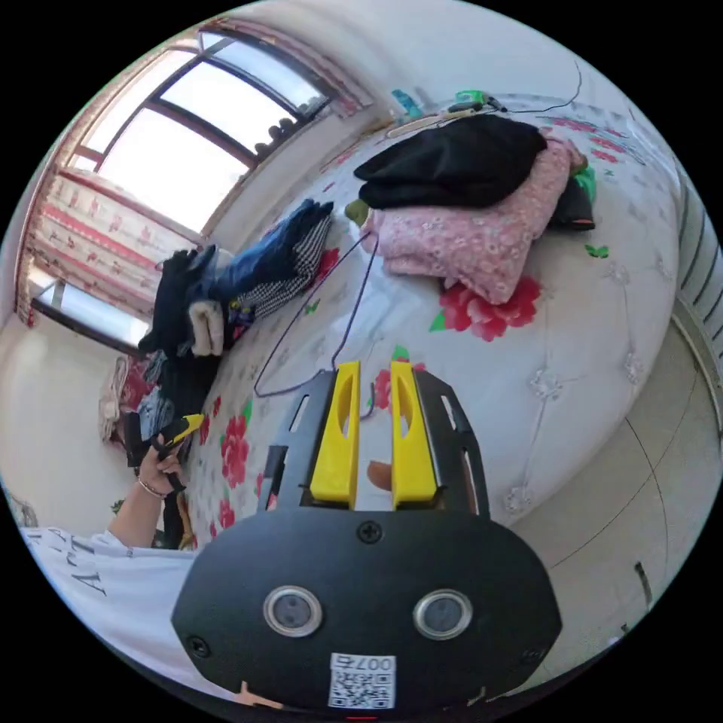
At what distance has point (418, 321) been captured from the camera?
29.2cm

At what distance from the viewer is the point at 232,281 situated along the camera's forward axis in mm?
490

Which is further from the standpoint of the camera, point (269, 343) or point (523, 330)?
point (269, 343)

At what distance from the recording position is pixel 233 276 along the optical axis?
487 millimetres

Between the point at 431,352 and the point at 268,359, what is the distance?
42.7 centimetres

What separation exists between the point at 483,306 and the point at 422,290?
0.10 meters

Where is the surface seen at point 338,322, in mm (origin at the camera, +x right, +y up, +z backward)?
(-48, 88, -396)

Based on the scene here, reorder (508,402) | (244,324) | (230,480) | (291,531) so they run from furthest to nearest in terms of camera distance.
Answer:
(244,324), (230,480), (508,402), (291,531)

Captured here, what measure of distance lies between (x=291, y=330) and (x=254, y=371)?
177 mm

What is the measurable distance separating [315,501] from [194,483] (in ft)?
3.42

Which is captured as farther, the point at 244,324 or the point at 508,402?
the point at 244,324

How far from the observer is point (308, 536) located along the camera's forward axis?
4.3cm

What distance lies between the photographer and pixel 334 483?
6.3 centimetres

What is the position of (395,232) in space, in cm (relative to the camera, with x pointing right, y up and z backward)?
(4.6, 19.9, -26.9)

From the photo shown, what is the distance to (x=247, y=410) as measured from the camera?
508mm

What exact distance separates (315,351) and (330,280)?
0.19m

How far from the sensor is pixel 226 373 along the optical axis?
0.71 metres

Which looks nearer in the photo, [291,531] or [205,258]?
[291,531]

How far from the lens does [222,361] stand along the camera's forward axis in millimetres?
796

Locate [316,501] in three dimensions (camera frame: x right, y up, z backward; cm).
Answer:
(-1.5, -4.3, -6.0)

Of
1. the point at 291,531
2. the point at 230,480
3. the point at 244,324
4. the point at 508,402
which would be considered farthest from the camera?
the point at 244,324

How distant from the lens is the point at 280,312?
57.3 centimetres

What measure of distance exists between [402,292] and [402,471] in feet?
1.02
